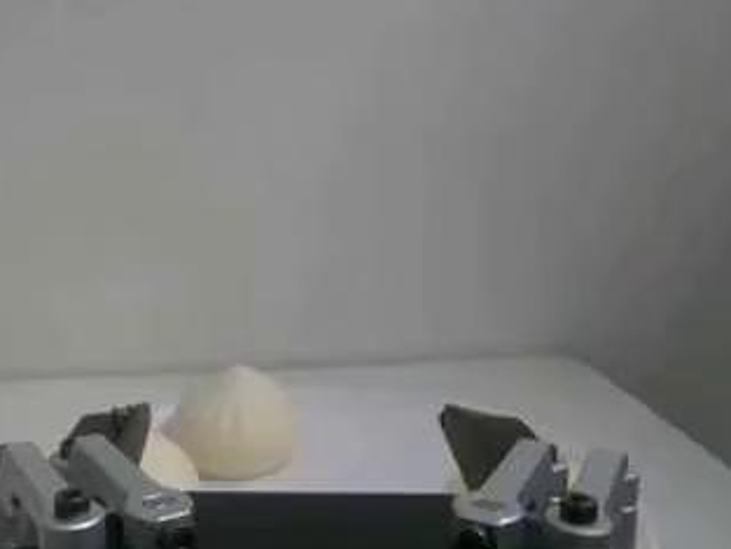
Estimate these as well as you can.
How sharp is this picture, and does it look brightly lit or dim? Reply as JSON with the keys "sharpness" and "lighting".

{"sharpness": "somewhat soft and blurry", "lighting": "rather dim"}

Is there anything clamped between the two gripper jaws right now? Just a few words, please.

No, the jaws are open

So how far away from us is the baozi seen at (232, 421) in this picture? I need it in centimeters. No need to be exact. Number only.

45

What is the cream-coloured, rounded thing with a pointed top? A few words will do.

A bun, probably a baozi

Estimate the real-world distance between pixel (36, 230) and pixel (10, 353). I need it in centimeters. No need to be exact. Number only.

11

